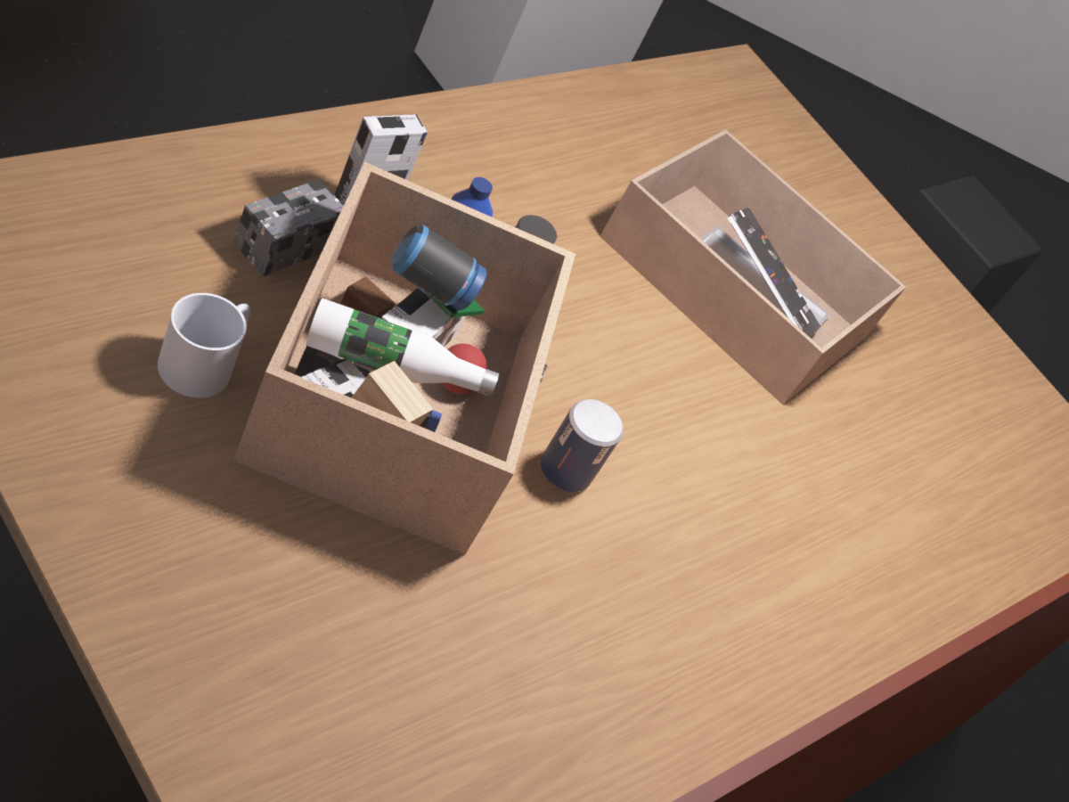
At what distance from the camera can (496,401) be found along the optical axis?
6.483 ft

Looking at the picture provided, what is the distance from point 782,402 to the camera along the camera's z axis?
2182 millimetres

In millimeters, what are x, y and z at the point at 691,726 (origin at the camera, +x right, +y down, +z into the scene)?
(187, 387, 1766)

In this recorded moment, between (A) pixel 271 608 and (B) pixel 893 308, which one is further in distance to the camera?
(B) pixel 893 308

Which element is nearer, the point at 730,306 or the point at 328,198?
the point at 328,198

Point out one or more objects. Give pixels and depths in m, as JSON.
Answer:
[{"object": "bottle", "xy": [391, 347], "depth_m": 1.770}, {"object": "mug", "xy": [206, 330], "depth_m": 1.836}]

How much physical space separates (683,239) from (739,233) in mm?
82

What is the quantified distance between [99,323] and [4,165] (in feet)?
0.92

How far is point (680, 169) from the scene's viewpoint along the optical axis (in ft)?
7.58

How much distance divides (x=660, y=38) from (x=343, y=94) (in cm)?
101.5

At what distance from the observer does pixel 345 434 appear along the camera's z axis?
5.550 feet

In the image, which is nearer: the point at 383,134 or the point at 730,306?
the point at 383,134

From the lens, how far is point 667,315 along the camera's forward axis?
7.272ft

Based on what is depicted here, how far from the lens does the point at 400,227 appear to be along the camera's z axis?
6.468 ft

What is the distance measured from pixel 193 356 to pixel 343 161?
1.733ft

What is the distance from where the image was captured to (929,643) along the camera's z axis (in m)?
1.99

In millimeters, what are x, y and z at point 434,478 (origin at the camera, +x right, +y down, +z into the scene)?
(-116, 90, 1715)

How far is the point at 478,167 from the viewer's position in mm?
2271
